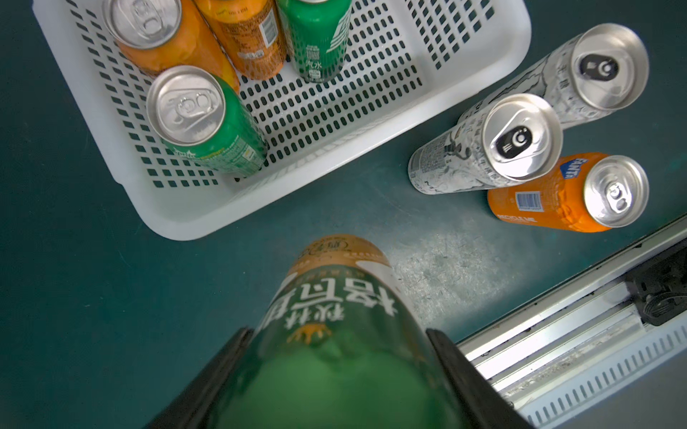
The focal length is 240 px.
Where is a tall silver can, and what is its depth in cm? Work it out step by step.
Pixel: (502, 148)
Edges: (468, 117), (502, 186)
Span in pixels = sqrt((502 - 468)^2 + (186 - 117)^2) = 77 px
Physical span: about 5.1 cm
Distance from the camera = focal length * physical span / span in pixels = 240 * 5.1 / 77 = 15.9 cm
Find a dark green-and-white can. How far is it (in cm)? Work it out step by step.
Pixel: (204, 124)
Edges: (172, 149), (239, 100)
Span in pixels = sqrt((239 - 172)^2 + (149 - 100)^2) = 83 px
Physical span: about 5.8 cm
Distance from the camera = focal length * physical span / span in pixels = 240 * 5.8 / 83 = 16.8 cm
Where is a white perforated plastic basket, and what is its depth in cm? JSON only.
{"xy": [430, 51], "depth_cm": 28.3}
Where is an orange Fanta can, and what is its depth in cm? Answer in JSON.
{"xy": [590, 195], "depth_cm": 19.1}
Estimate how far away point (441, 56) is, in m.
0.270
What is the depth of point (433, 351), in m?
0.076
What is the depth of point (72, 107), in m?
0.281
